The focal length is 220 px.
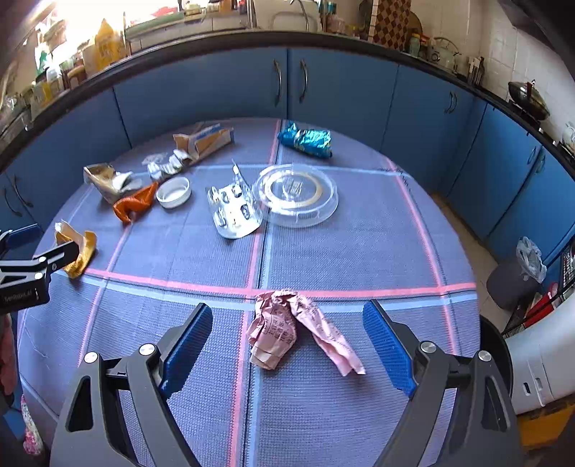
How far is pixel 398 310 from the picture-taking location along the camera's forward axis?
0.148 m

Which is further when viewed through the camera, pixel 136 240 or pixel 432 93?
pixel 432 93

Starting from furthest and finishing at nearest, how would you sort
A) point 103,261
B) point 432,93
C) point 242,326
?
point 432,93 → point 103,261 → point 242,326

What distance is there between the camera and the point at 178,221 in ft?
0.662

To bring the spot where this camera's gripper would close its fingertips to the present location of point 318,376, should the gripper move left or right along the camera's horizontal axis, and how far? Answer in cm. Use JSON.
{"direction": "right", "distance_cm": 1.9}

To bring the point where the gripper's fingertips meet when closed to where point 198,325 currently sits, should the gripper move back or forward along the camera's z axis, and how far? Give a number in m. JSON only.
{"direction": "back", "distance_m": 0.037}

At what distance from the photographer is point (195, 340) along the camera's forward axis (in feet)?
0.286

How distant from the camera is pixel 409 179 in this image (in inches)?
9.79

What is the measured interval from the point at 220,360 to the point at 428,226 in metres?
0.228

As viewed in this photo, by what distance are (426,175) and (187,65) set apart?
1.156 metres

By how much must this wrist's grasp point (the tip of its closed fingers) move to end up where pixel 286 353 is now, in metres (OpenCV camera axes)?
(-0.002, 0.035, 0.002)

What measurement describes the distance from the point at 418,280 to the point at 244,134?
1.029 ft

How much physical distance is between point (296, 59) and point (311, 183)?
37.6 cm

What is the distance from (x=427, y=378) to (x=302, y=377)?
89 millimetres

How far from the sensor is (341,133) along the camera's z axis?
1.910 ft

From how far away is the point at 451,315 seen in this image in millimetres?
140

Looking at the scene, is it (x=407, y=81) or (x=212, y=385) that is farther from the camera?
(x=407, y=81)

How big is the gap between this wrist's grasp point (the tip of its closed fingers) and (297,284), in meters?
0.035

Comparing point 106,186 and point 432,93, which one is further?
point 432,93

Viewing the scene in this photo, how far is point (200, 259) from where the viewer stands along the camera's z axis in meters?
0.175

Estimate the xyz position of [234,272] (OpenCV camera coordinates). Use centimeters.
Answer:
(-4.1, 2.2, 16.9)

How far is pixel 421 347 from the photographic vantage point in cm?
6.7

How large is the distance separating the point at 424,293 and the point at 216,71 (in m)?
0.495

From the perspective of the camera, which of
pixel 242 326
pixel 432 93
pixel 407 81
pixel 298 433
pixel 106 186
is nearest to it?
pixel 298 433

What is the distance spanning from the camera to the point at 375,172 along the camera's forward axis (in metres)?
0.254

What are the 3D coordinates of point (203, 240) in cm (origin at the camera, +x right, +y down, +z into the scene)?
(-7.5, -0.3, 18.7)

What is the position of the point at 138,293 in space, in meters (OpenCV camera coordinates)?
(-0.126, 0.042, 0.152)
